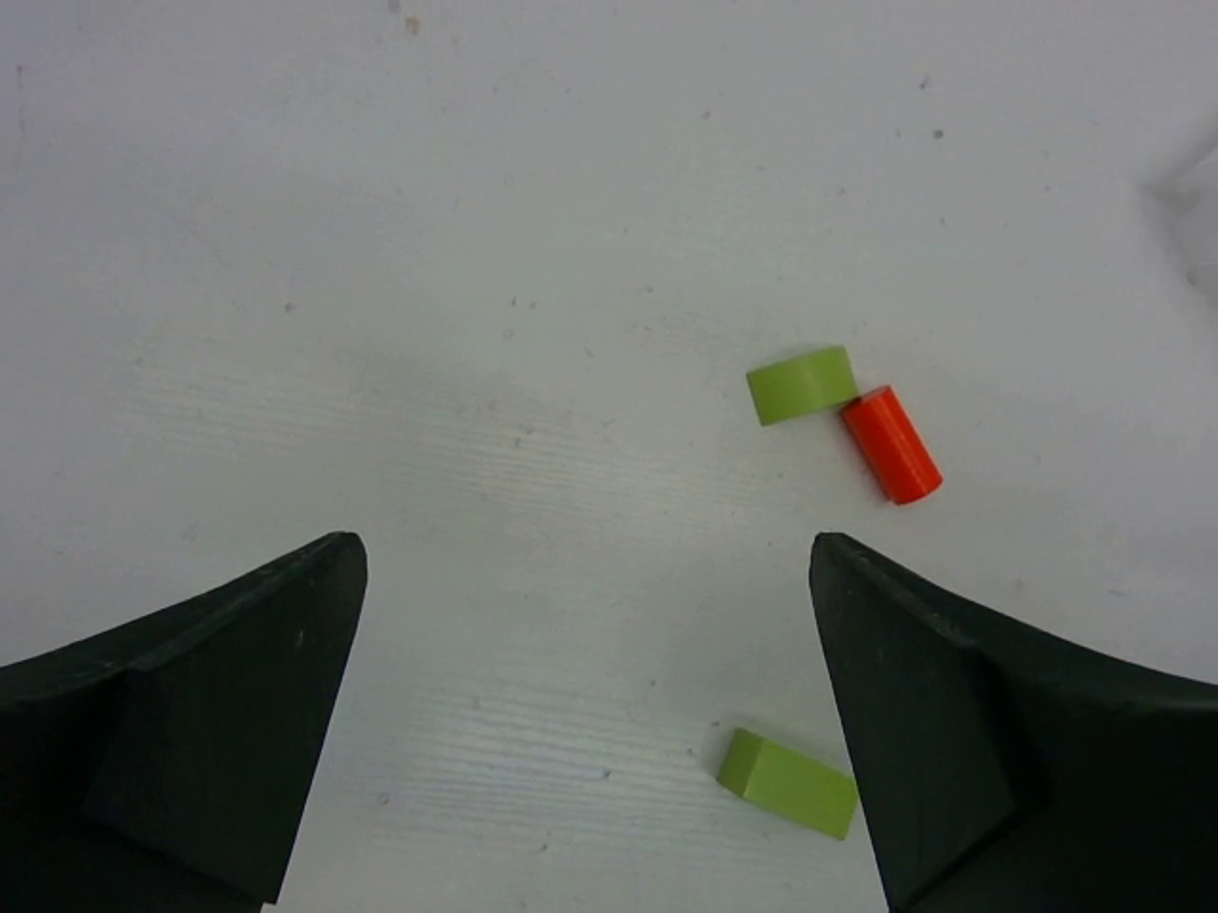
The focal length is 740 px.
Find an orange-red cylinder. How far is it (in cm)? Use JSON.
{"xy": [891, 444], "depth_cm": 33.1}
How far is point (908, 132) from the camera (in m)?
0.372
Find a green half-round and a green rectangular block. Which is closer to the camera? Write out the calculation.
Green half-round: pixel (800, 385), depth ~ 32.6 cm
Green rectangular block: pixel (786, 782), depth ~ 29.5 cm
Depths: 29.5 < 32.6
Closer to the camera: green rectangular block
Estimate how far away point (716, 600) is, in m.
0.317
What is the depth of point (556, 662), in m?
0.296
